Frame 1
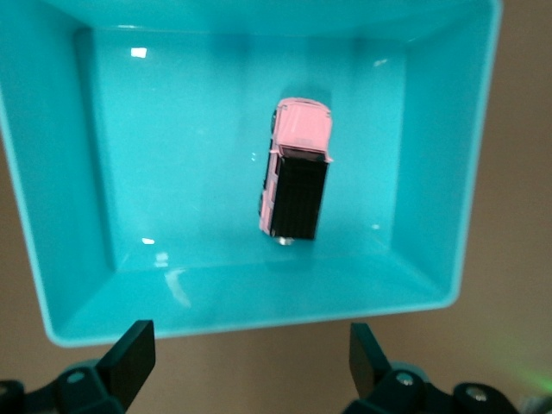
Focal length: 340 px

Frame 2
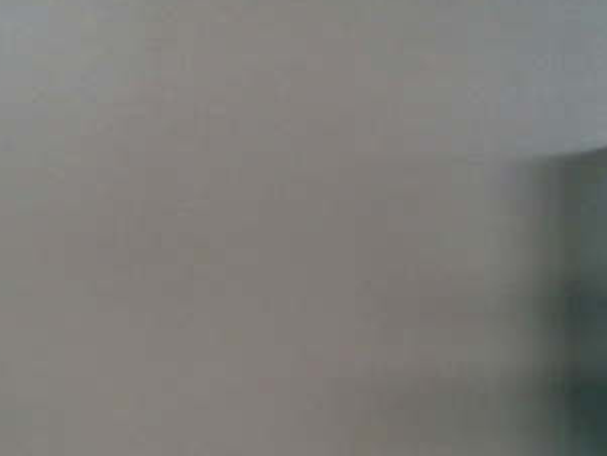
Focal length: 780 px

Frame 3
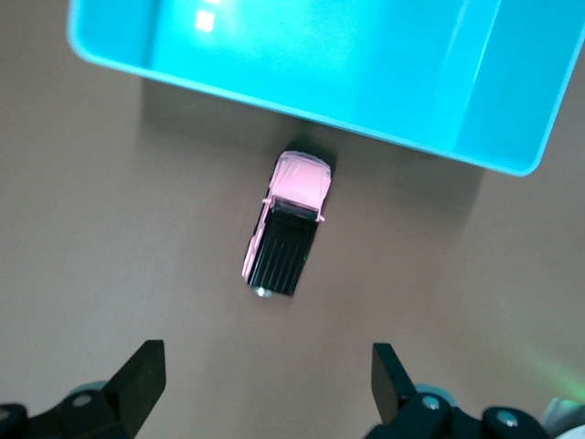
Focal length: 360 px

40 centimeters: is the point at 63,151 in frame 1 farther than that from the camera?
No
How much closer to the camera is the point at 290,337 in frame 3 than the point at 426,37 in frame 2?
19.6 centimeters
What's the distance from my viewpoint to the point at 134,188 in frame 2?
Approximately 56.1 centimeters
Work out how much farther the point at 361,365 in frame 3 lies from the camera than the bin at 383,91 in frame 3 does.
Approximately 5.9 centimeters
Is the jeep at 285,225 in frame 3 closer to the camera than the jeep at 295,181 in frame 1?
No
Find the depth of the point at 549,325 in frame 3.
Approximately 40.3 centimeters
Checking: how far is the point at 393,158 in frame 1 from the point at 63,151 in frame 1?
Approximately 28.3 centimeters
